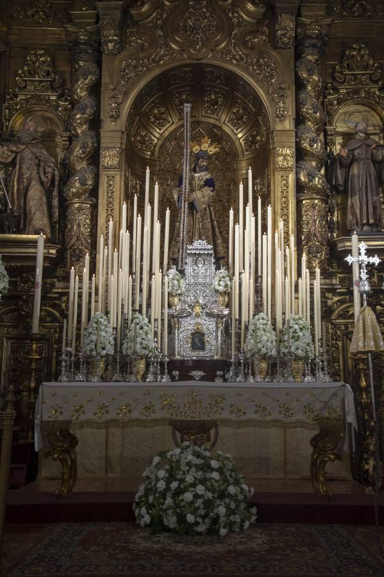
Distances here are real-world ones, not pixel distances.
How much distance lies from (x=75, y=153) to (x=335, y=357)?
4960mm

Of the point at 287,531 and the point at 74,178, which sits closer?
the point at 287,531

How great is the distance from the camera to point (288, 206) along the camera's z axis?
30.2 feet

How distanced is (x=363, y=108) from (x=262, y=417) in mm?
6199

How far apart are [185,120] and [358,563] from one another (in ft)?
21.8

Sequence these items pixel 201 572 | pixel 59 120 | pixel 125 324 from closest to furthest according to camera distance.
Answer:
pixel 201 572
pixel 125 324
pixel 59 120

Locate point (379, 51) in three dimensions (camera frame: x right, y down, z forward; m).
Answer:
(3.13, -3.94, 10.34)

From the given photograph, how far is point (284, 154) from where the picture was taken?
9438 millimetres

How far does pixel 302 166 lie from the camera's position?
941cm

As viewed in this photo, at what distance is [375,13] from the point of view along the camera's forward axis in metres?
10.4

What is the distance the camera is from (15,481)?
25.7ft

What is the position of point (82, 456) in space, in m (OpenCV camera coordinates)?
(-1.21, 1.86, 6.88)

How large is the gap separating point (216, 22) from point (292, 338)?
5.63 meters

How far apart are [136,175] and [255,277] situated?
271 cm

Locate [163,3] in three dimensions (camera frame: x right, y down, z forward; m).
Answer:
(-0.46, -4.65, 10.12)

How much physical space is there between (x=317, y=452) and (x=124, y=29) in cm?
752

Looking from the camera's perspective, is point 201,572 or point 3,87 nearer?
point 201,572

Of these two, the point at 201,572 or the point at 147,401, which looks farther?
the point at 147,401

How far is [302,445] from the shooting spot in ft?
22.3

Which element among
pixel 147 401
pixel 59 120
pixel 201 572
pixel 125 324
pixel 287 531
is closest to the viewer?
pixel 201 572

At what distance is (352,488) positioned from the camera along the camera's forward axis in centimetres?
628

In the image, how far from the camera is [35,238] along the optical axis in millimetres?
8820

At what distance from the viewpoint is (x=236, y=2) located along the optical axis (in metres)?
10.1
